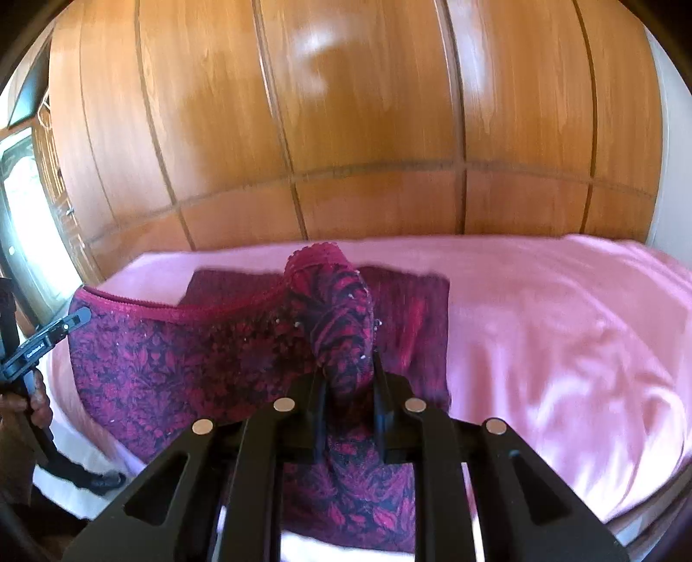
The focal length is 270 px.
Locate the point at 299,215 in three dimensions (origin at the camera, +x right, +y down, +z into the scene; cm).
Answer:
(-11.5, -19.3, 65.2)

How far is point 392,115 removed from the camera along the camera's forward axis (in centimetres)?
49.1

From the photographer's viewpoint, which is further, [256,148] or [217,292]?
[256,148]

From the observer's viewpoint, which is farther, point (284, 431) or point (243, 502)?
point (284, 431)

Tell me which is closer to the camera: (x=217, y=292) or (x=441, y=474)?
(x=441, y=474)

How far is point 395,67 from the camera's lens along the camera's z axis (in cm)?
42.2

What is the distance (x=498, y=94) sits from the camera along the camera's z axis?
0.410m

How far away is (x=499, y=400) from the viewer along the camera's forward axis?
23.3cm

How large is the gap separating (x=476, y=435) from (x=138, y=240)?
1.074 metres

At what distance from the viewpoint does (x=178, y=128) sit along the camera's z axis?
0.513 m

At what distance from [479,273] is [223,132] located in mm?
654

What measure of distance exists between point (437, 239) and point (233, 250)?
0.538m

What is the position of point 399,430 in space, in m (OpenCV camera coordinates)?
(0.016, 0.040, 0.068)

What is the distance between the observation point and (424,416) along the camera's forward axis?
6.8 cm

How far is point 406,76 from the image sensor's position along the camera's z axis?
434 millimetres

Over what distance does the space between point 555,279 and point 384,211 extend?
16.57 inches

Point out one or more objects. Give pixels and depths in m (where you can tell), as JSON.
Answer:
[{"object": "garment", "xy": [174, 359]}, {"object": "bright window", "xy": [25, 208]}, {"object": "sheet", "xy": [562, 324], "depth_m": 0.294}]

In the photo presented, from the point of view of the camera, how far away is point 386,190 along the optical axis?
1.952 feet
